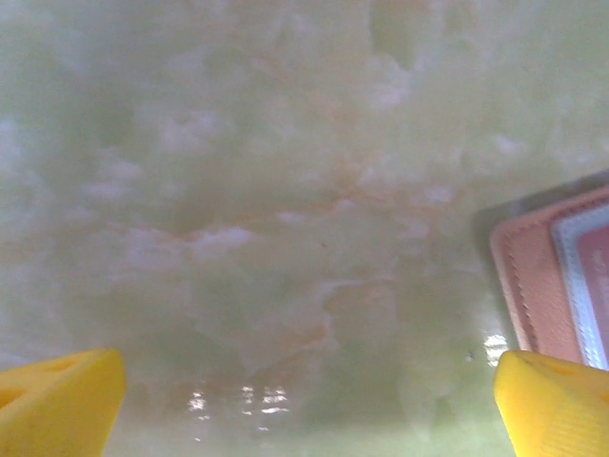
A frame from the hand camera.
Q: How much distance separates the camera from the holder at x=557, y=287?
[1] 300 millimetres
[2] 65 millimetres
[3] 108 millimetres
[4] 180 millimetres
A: 3
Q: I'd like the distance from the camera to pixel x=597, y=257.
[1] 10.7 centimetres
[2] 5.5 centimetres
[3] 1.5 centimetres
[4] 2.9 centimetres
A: 1
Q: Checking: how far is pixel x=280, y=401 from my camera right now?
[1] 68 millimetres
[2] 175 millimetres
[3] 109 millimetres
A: 3
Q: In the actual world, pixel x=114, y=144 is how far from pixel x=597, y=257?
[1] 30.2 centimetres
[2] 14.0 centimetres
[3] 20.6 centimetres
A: 2
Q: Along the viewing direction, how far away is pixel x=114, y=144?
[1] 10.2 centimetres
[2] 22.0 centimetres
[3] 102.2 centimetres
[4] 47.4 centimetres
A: 1
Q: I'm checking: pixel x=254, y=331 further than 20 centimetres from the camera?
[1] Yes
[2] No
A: 2
